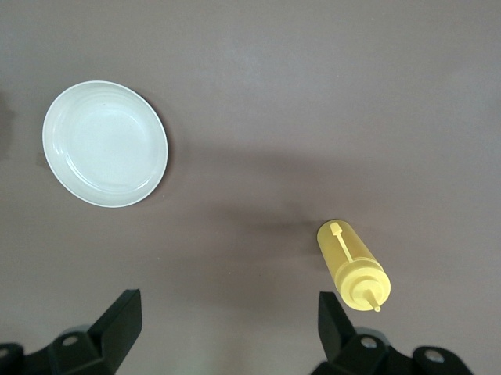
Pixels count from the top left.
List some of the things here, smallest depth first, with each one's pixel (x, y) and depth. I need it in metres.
yellow squeeze bottle: [361, 281]; 0.364 m
white plate: [104, 143]; 0.495 m

